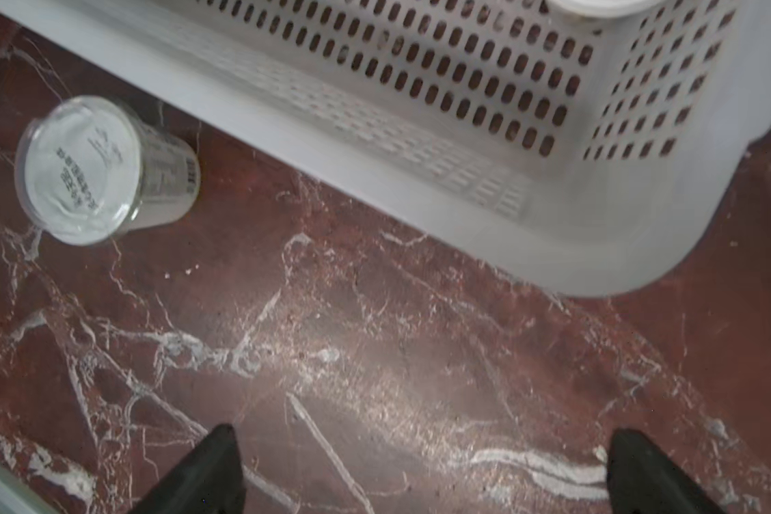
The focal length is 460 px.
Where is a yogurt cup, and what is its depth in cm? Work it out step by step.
Position in the image: (106, 173)
Edge pixels: (85, 96), (123, 233)
Apparent size = sqrt((123 - 85)^2 + (233 - 96)^2) = 142 px
Actual size ≈ 7.0 cm
Distance from the camera = focal length * actual size / apparent size = 460 * 7.0 / 142 = 22.7 cm
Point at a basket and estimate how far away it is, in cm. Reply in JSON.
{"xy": [552, 145], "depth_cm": 23.8}
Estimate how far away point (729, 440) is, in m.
0.22
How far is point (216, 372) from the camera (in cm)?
27.8
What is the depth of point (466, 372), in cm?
24.7
